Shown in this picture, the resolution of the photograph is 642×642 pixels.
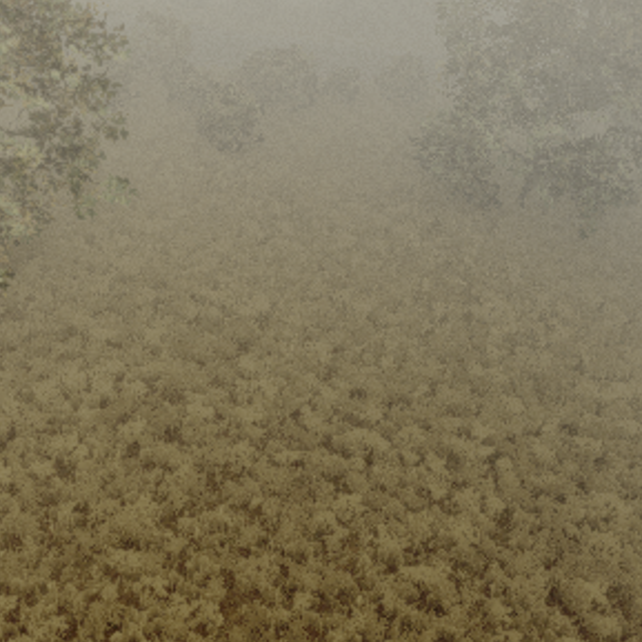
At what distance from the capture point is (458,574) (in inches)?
553

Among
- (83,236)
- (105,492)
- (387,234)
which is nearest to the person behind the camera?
(105,492)

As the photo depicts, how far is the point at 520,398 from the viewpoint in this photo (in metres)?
19.4

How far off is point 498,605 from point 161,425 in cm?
737

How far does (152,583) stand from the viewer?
12.7 m

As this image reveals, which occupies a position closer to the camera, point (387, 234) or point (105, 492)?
point (105, 492)

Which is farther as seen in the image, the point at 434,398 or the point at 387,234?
the point at 387,234

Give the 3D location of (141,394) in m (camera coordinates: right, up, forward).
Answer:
(-4.00, -1.54, 16.03)

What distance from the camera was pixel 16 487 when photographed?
1336cm

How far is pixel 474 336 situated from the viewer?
21142mm

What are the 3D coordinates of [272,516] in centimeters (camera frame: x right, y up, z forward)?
(-94, -368, 1415)

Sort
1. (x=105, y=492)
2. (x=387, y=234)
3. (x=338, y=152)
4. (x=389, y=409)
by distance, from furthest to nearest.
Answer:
(x=338, y=152) > (x=387, y=234) > (x=389, y=409) > (x=105, y=492)

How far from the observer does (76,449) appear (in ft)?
46.5

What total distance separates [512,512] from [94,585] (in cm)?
854

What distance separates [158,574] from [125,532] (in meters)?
1.08

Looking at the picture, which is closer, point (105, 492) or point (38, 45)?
point (38, 45)

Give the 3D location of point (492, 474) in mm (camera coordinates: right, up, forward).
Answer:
(3902, -3402, 16650)

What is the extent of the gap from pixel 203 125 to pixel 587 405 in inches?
773

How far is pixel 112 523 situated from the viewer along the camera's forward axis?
12.9m

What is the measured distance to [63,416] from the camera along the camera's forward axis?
15.1m

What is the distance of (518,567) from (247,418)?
6247mm

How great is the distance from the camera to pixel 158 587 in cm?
1207
